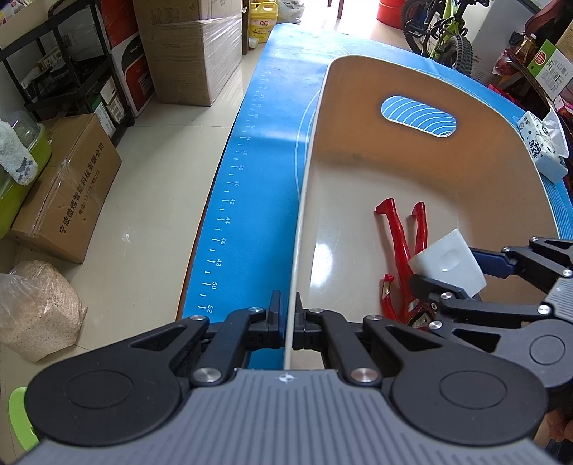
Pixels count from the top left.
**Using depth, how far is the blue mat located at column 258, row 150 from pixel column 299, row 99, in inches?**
4.1 inches

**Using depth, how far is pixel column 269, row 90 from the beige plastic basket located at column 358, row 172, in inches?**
6.5 inches

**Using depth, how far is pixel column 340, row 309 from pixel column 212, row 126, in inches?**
33.7 inches

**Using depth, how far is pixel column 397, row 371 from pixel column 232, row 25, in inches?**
45.0 inches

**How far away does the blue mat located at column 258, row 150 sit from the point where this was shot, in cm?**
27.3 centimetres

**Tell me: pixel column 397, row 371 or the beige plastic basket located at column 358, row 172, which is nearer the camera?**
Pixel column 397, row 371

